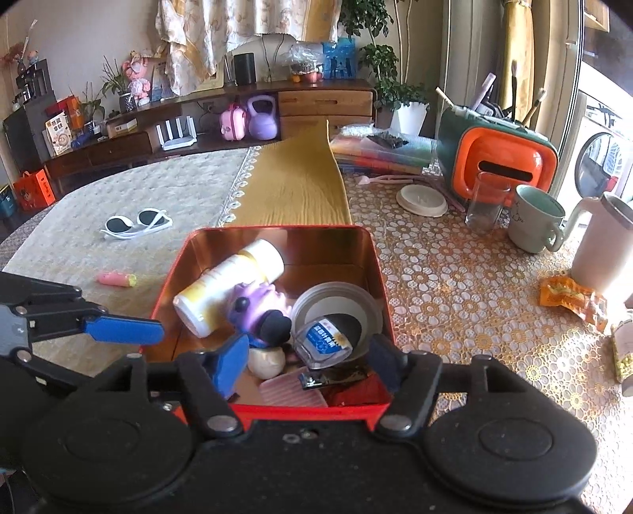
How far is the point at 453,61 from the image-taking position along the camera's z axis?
3.726ft

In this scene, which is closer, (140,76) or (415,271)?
(415,271)

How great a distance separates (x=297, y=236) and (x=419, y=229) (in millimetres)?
193

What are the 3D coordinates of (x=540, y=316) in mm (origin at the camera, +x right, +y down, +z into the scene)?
(270, 55, 266)

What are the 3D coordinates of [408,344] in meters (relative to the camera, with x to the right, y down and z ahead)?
(0.092, 0.070, 0.261)

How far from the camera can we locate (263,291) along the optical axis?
0.727 feet

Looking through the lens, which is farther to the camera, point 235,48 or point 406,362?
point 235,48

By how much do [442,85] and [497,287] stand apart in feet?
5.04

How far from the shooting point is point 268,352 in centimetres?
21.8

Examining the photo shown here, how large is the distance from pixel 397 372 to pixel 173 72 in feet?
6.65

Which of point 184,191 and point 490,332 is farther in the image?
point 184,191

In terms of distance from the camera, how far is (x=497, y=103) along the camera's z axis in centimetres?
106.0

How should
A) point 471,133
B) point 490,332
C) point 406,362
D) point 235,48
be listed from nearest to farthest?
point 406,362 < point 490,332 < point 471,133 < point 235,48

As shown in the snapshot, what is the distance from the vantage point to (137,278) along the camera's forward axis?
33.1 centimetres

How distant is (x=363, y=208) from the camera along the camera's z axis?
0.43 metres

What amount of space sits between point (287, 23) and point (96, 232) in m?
1.52

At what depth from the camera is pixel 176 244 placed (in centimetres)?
37.6

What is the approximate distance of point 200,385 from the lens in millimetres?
70

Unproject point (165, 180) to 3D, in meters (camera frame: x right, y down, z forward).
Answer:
(-0.297, -0.183, 0.534)

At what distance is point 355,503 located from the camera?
37 millimetres

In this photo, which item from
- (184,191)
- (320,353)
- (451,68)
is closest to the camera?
(320,353)

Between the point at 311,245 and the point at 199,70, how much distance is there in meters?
1.79

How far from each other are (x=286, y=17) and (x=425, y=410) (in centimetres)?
179.6
